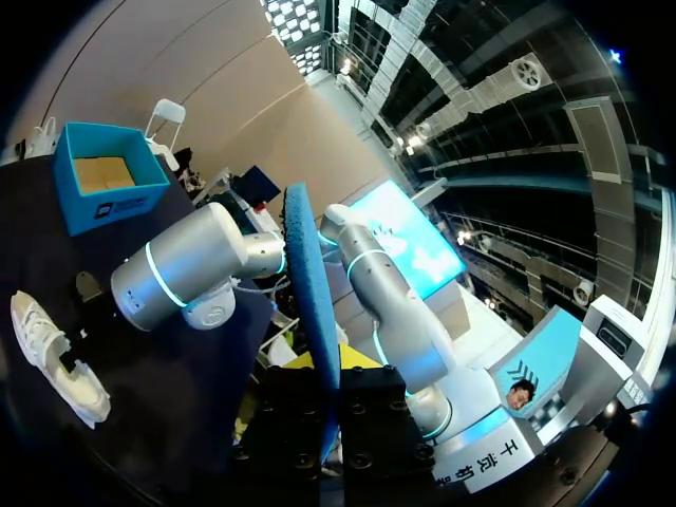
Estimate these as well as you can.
When you look at this photo, can you tell me which of the two, pixel 241,95 or pixel 183,282, is positioned farther away from the camera that took it? Tell me briefly.
=> When pixel 241,95 and pixel 183,282 are compared by camera distance, the farther is pixel 241,95.
Compare pixel 437,254 with pixel 346,144: which one is closer to the camera? Tell me briefly.
=> Weighing pixel 437,254 against pixel 346,144 for camera distance, the nearer is pixel 437,254.
Q: distance between pixel 183,282 and pixel 232,142 (feet)? Tell me briefly.
=> Pixel 183,282 and pixel 232,142 sit about 8.5 feet from each other.
If I'm looking through this camera, how far away is pixel 490,294 (feet)? Tell me briefly.
=> Pixel 490,294 is at a depth of 18.2 feet.
